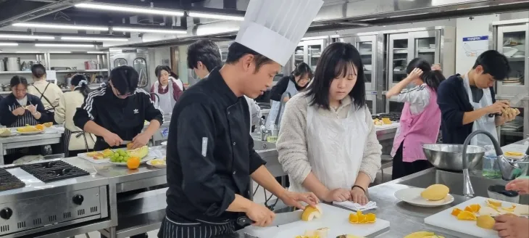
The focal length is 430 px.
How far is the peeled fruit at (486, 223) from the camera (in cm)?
143.3
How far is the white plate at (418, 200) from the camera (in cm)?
179.0
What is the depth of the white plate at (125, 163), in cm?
280.3
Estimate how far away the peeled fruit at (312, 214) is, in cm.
157.3
